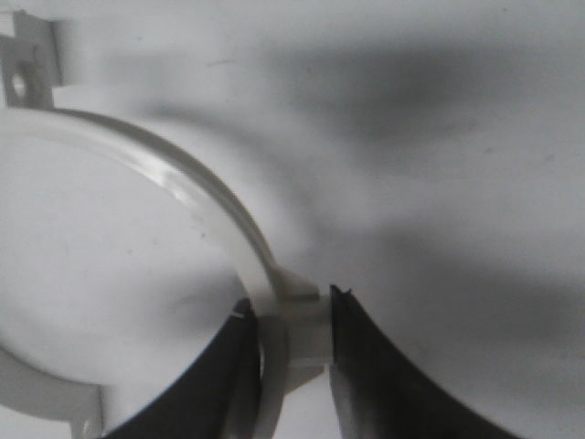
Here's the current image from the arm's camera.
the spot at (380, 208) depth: 15.8 cm
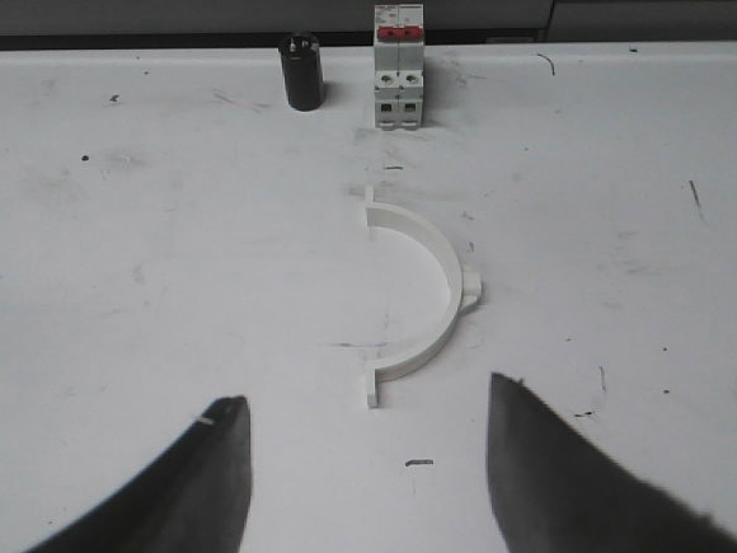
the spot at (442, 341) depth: 38.1 cm
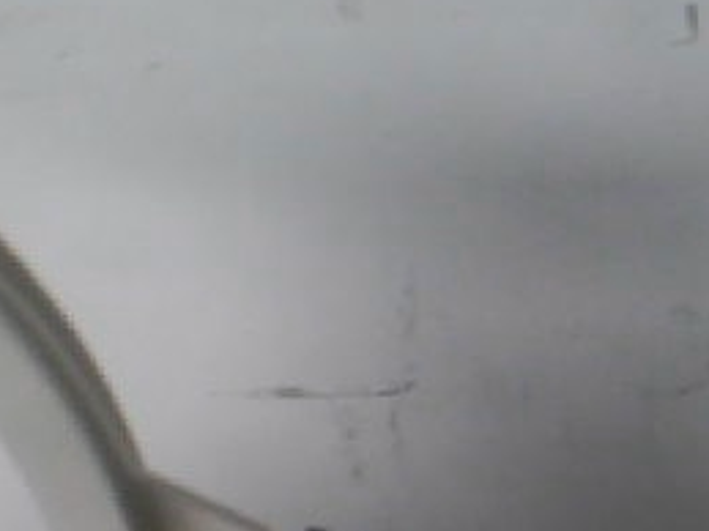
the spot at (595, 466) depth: 28.5 cm
